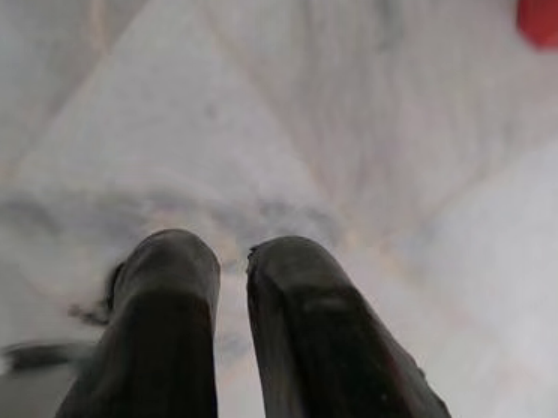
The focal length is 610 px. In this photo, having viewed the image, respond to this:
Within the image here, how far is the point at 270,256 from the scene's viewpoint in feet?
0.29

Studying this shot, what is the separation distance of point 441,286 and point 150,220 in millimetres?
315

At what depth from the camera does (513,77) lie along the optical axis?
2.178ft

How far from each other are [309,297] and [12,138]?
638 mm

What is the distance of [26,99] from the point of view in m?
0.63

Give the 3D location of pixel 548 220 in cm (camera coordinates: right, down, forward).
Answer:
(27.8, 1.3, 66.5)

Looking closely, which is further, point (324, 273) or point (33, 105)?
point (33, 105)

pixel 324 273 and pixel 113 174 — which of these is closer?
pixel 324 273

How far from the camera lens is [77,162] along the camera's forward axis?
636 mm

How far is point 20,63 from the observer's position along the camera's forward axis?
635mm

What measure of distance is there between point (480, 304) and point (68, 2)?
21.50 inches

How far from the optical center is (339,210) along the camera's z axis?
0.65 metres

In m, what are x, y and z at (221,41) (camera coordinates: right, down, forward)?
(-0.063, -0.179, 0.647)

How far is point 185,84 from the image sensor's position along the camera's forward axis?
0.64 m

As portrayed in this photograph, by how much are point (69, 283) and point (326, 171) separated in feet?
0.98

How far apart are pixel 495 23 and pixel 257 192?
30.6 centimetres

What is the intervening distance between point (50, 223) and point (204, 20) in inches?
10.84

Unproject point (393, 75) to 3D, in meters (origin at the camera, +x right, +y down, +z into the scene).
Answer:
(0.118, -0.140, 0.657)

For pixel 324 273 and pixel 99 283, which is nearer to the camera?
pixel 324 273

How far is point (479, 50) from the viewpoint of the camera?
66.2 cm

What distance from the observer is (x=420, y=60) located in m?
0.66
